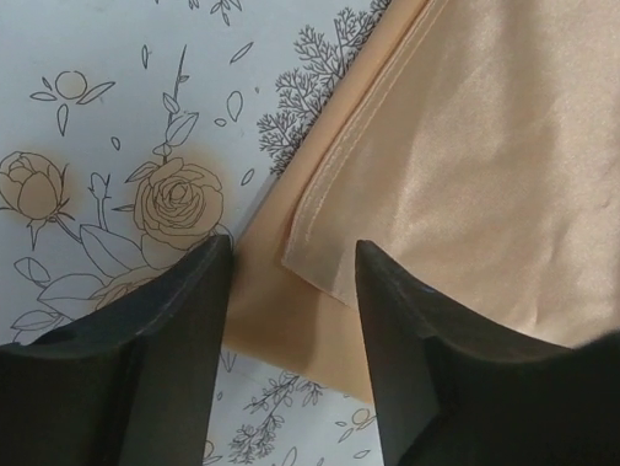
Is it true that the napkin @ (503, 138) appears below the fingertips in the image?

no

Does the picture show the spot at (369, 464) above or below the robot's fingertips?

below

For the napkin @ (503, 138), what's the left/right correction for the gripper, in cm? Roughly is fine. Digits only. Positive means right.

8

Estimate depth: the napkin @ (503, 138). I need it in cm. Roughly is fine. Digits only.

18

